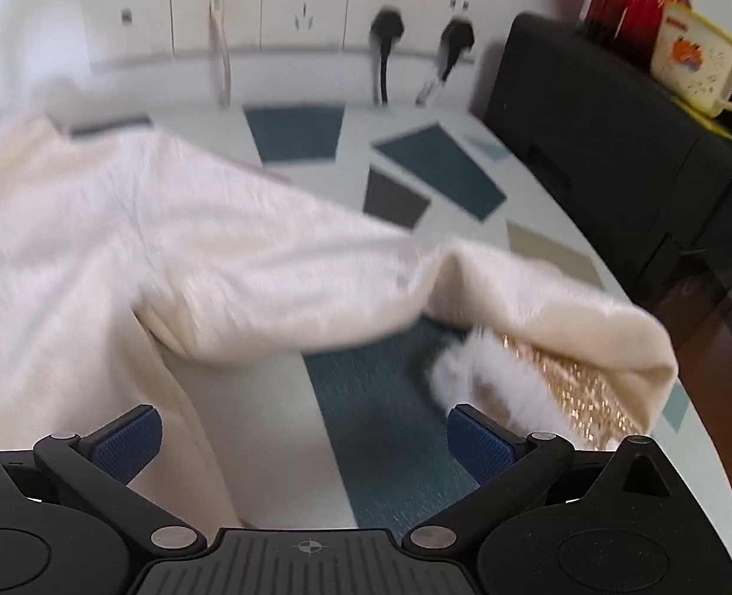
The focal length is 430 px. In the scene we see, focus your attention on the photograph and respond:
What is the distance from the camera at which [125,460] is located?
0.095 metres

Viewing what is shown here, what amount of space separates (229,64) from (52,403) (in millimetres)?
361

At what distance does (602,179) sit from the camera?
35.6 cm

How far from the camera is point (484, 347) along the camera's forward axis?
204 millimetres

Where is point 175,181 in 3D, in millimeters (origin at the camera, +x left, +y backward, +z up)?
(136, -294, 86)

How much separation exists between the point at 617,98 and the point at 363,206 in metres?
0.252

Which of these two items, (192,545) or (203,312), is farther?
(203,312)

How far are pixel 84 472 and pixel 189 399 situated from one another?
0.460 ft

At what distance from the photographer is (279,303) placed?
0.223 meters

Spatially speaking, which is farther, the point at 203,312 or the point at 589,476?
the point at 203,312

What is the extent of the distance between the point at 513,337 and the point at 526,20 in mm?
374

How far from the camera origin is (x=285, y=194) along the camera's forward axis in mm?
308

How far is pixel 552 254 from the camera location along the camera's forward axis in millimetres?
335

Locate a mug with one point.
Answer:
[704, 63]

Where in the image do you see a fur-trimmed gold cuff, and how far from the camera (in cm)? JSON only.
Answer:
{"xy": [533, 376], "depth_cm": 19.1}

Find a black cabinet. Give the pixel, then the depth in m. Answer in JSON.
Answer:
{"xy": [621, 140], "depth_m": 0.326}

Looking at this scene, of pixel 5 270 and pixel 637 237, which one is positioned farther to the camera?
pixel 637 237

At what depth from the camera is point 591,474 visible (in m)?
0.080

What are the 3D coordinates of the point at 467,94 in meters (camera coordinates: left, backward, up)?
(-0.130, -0.496, 0.246)

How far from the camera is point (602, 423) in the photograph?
206 mm
